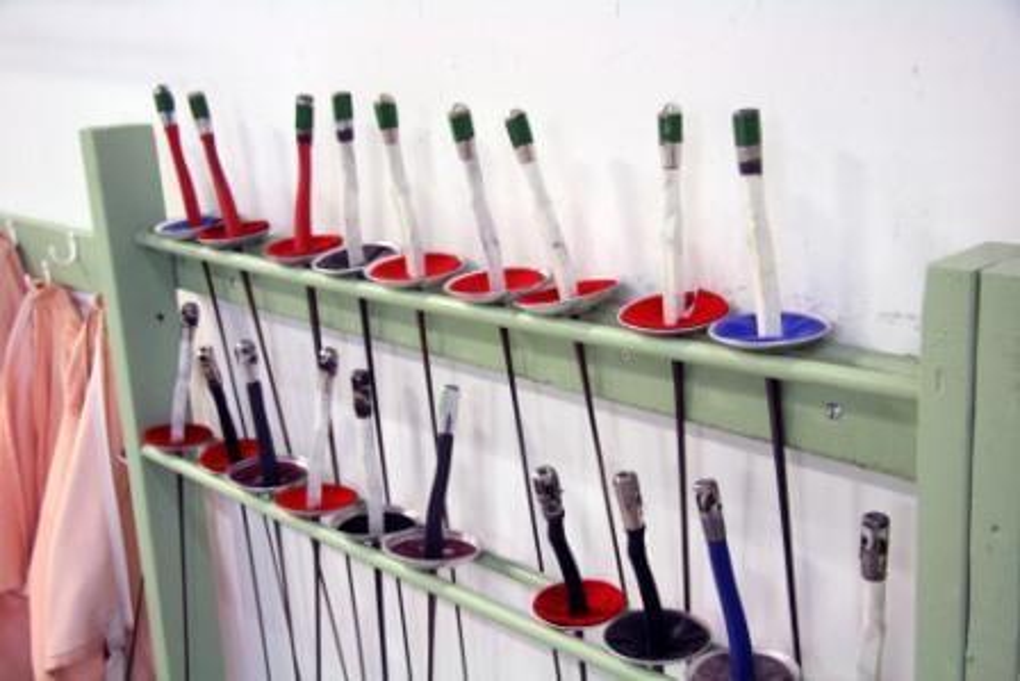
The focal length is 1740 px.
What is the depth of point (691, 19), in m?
1.681
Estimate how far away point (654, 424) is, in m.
1.846
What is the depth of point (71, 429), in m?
2.640
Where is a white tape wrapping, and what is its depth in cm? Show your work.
Location: (763, 263)
Edges: (752, 176), (770, 335)
Apparent span = sqrt((770 - 752)^2 + (335 - 176)^2) = 160 px
Actual span: about 14.6 cm
Depth = focal length * actual span / apparent span = 1740 * 14.6 / 160 = 158.8 cm
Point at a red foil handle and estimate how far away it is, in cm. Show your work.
Location: (303, 201)
Edges: (301, 251), (306, 142)
Apparent span = sqrt((306 - 301)^2 + (251 - 142)^2) = 109 px
Actual span: about 12.9 cm
Depth = focal length * actual span / apparent span = 1740 * 12.9 / 109 = 205.9 cm
